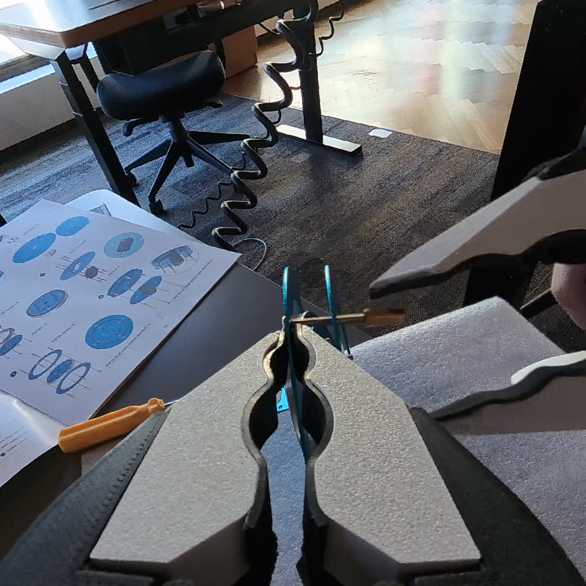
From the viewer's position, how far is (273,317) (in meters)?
0.329

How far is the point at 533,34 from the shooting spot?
0.484 meters

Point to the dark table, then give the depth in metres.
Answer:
[207, 330], 0.328 metres

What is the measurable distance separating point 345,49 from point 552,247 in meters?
3.706

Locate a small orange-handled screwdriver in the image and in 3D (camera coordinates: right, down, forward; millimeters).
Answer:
(109, 423), at (-119, 88, 253)

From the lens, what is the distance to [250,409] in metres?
0.093

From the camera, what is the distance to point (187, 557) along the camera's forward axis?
2.27 inches

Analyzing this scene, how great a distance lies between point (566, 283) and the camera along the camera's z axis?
181 mm

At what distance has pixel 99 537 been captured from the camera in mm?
61

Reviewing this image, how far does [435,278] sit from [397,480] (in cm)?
9.1

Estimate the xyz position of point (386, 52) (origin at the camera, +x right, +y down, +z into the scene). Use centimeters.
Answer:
(65.0, -159.5, 326.1)

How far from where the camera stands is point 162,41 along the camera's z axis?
4.199 ft

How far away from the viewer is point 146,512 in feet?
0.216

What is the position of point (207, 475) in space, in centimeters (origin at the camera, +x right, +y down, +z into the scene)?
(-1.7, 3.6, 7.4)

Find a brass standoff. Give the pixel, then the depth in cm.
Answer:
(379,318), 14.7 cm

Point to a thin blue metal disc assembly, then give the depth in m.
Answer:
(288, 297), 0.157 m
